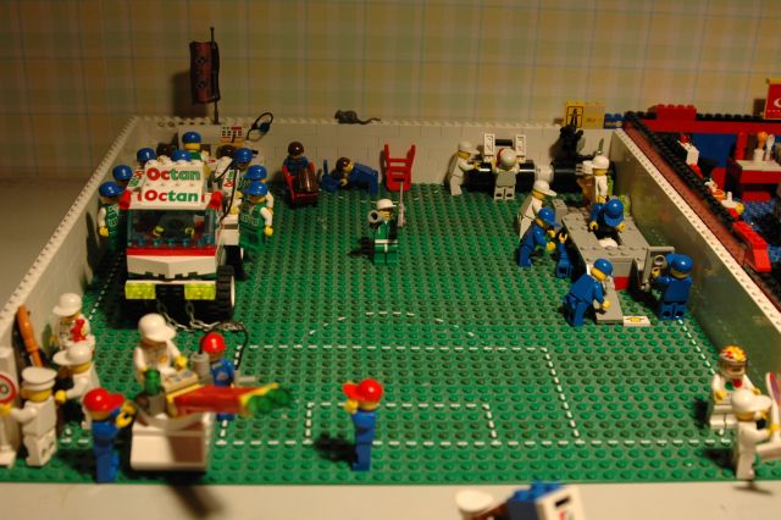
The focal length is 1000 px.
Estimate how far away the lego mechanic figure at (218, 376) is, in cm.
47.2
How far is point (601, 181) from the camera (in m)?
0.729
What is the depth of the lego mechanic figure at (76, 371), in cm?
46.5
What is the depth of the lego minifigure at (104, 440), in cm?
42.9
